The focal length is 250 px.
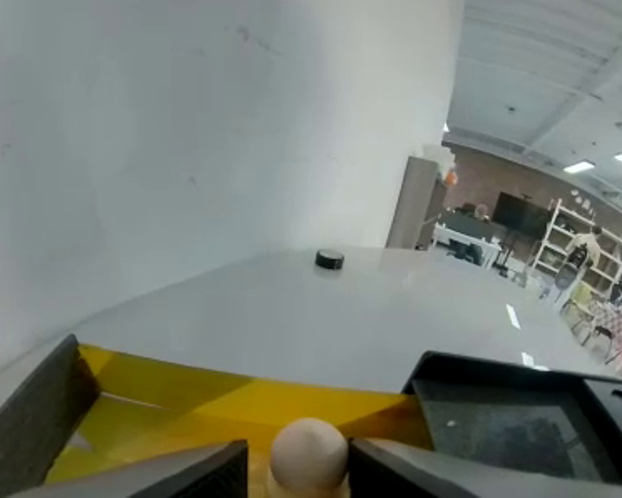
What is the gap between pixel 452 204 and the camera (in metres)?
5.396

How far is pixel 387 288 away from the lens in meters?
0.393

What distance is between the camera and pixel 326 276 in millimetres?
393

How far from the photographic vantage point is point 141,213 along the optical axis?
0.244 m

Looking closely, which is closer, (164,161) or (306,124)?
(164,161)

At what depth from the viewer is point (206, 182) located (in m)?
0.310

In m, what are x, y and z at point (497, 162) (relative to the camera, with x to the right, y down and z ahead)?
(3.811, -1.979, 4.753)

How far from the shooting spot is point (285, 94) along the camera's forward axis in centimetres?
38.3

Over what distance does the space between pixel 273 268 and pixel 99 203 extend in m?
0.247

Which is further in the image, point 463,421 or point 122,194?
point 122,194

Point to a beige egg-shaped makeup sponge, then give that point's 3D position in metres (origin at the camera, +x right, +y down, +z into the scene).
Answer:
(308, 463), at (0.000, 0.089, 0.081)

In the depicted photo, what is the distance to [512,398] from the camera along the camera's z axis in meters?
0.113

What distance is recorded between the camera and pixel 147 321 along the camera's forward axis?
0.714 feet

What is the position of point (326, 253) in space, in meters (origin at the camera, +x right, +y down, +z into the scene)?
(0.027, 0.007, 0.443)

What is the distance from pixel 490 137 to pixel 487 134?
0.834 ft

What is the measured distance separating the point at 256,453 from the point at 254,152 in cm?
36.6

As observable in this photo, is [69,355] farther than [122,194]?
No

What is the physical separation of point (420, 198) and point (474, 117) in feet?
14.843
